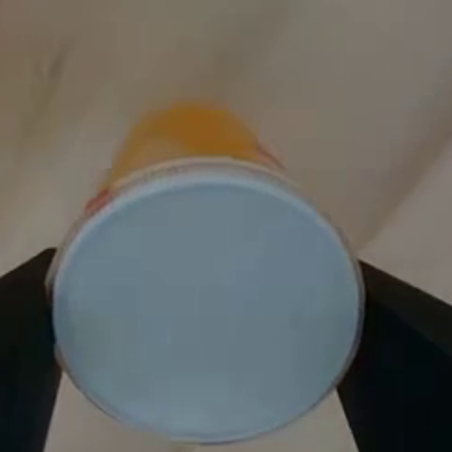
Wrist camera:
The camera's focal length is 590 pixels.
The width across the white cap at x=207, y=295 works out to 4.0 centimetres.
